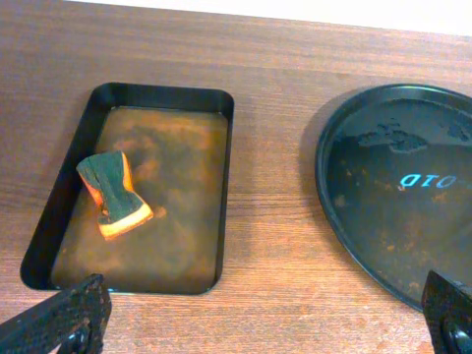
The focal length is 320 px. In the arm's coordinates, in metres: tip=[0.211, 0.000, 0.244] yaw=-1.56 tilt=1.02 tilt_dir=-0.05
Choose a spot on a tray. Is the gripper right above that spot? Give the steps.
Tray: pixel (464, 245)
Going straight down, the gripper lands at: (241, 351)
Error right in the image: about 0.270 m
Error up in the image: about 0.119 m
Image right, in the arm's axes = (cos(yaw), sin(yaw)) = (cos(-1.56), sin(-1.56)) = (0.011, -1.000)
Image up, in the arm's axes = (-sin(yaw), cos(yaw)) = (1.000, 0.011)
Move = error right * image right + error up * image up = 0.270 * (0.011, -1.000) + 0.119 * (1.000, 0.011) = (0.122, -0.269) m
Target = tip + move = (0.211, 0.000) + (0.122, -0.269) = (0.333, -0.269) m
Length of the move = sqrt(0.122^2 + (-0.269)^2) = 0.295 m
Lined up (within 0.02 m)? 0.295 >= 0.02, so no
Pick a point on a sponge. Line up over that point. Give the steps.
Sponge: pixel (113, 195)
Going straight down, the gripper lands at: (241, 351)
Error right in the image: about -0.148 m
Error up in the image: about 0.146 m
Image right, in the arm's axes = (cos(yaw), sin(yaw)) = (cos(-1.56), sin(-1.56)) = (0.011, -1.000)
Image up, in the arm's axes = (-sin(yaw), cos(yaw)) = (1.000, 0.011)
Move = error right * image right + error up * image up = -0.148 * (0.011, -1.000) + 0.146 * (1.000, 0.011) = (0.144, 0.150) m
Target = tip + move = (0.211, 0.000) + (0.144, 0.150) = (0.355, 0.150) m
Length of the move = sqrt(0.144^2 + 0.150^2) = 0.208 m
Lined up to begin with (within 0.02 m)? 0.208 >= 0.02, so no
